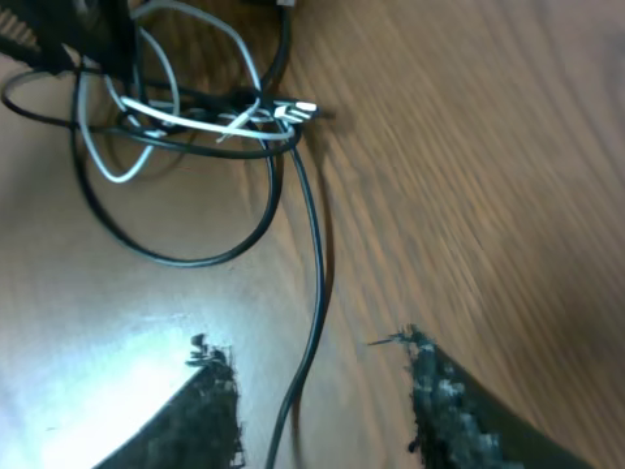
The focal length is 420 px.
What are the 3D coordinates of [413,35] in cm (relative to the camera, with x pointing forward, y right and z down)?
(28.3, 6.8, -13.4)

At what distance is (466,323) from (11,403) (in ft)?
0.930

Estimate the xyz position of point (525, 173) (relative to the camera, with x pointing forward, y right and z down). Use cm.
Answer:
(25.1, 12.7, -3.6)

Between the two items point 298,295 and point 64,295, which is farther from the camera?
point 64,295

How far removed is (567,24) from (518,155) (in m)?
0.098

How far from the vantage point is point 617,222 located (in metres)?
0.238

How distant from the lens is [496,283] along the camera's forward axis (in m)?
0.239

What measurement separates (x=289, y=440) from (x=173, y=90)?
232mm

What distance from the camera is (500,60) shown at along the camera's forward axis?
271 millimetres

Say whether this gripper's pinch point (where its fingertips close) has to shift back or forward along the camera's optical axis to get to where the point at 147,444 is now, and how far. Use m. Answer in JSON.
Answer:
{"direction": "back", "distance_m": 0.033}

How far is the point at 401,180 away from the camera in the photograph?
261 millimetres

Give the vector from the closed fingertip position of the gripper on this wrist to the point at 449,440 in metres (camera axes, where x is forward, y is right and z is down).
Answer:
(-0.032, 0.021, -0.004)

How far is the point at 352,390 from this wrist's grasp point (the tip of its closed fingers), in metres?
0.153

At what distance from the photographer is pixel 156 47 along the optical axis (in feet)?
0.991

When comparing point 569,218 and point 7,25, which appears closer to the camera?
point 7,25

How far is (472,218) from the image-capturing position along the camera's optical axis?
0.250 metres

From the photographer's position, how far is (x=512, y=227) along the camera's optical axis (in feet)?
0.805

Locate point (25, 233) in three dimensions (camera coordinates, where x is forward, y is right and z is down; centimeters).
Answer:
(29.0, -19.9, -0.1)

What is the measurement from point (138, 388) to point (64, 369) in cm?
5.3

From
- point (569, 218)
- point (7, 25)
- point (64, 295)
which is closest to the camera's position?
point (7, 25)

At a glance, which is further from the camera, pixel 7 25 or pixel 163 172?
pixel 163 172

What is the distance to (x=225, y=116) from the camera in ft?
0.929

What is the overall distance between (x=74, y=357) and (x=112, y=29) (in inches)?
7.79

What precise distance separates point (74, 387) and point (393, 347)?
0.197 metres

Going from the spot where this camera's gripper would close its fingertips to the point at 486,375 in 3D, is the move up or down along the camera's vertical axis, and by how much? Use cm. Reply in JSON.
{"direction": "down", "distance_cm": 4.2}

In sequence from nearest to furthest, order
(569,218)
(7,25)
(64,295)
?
(7,25) → (569,218) → (64,295)

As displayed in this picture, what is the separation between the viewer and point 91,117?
0.303m
